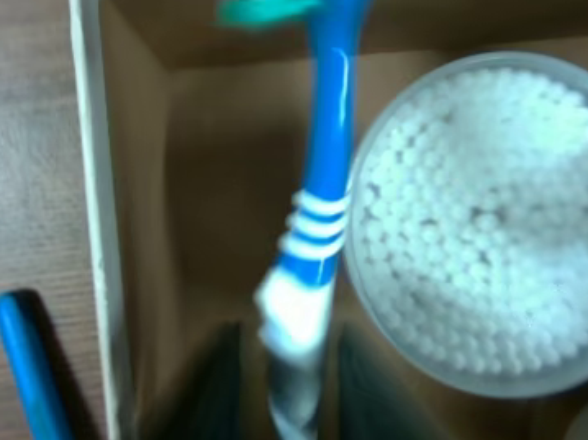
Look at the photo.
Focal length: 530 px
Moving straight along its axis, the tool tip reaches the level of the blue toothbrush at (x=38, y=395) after 2.4 in.
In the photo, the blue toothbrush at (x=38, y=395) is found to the left of the gripper.
